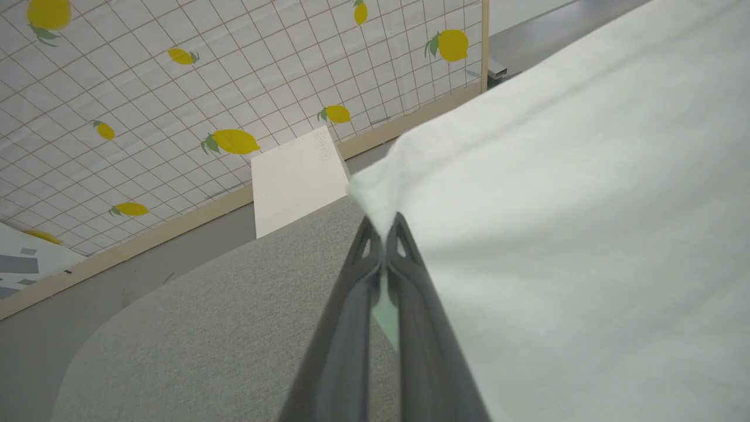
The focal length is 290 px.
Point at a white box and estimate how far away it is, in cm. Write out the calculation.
Pixel: (295, 179)
Opposite edges: (253, 198), (340, 156)
Size in the image = √((340 - 253)² + (198 - 156)²) = 97 px
Physical size ≈ 22.9 cm
Depth = focal length × physical size / size in the image = 290 × 22.9 / 97 = 68.5 cm
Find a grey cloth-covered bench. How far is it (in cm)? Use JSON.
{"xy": [223, 334], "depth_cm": 25.0}
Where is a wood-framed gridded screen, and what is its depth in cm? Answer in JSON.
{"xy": [176, 88], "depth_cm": 59.4}
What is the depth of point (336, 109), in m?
0.76
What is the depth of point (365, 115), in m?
0.80
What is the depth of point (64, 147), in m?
0.59
